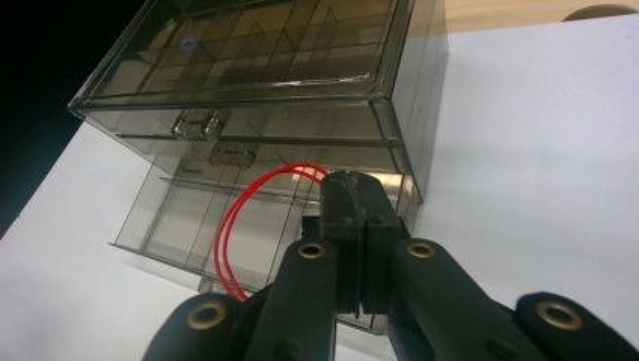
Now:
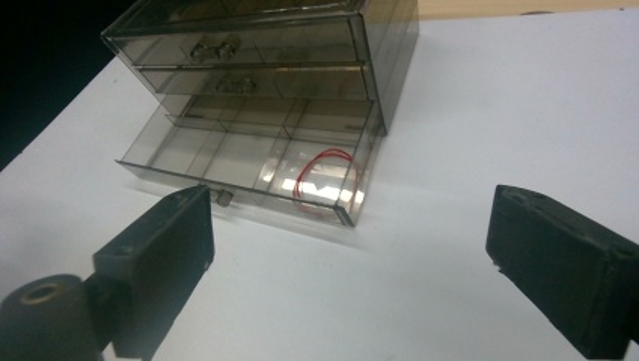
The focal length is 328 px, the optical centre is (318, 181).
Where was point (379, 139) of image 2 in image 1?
[414, 207]
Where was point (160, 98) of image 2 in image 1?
[150, 159]
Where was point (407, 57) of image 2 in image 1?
[438, 91]
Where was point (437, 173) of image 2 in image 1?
[495, 259]
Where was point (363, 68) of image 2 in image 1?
[392, 148]
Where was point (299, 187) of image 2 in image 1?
hidden
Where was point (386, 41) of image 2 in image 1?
[418, 99]
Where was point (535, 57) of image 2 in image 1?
[612, 82]
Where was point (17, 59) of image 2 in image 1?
[0, 110]
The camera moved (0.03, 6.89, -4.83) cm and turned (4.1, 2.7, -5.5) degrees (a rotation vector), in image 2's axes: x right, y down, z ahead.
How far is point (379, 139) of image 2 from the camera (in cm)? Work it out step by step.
In image 1: (414, 207)
Lens distortion: small
Without the rotation = (414, 207) rotated by (-4.1, -2.7, 5.5) degrees = (394, 239)
Disparity in y = 239 - 139 = 100 px
Pixels from centre = 239 - 181 = 58 px
Depth = (focal length * move down - pixels from centre * move ahead) / disparity = (328 * 6.89 - 58 * (-4.83)) / 100 = (2259.92 - (-280.14)) / 100 = 2540.06 / 100 = 25.4 cm
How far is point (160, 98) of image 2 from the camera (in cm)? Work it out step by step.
In image 1: (150, 159)
Lens distortion: small
Without the rotation = (150, 159) rotated by (-4.1, -2.7, 5.5) degrees = (133, 165)
Disparity in y = 165 - 98 = 67 px
Pixels from centre = 165 - 181 = -16 px
Depth = (focal length * move down - pixels from centre * move ahead) / disparity = (328 * 6.89 - (-16) * (-4.83)) / 67 = (2259.92 - 77.28) / 67 = 2182.64 / 67 = 32.6 cm
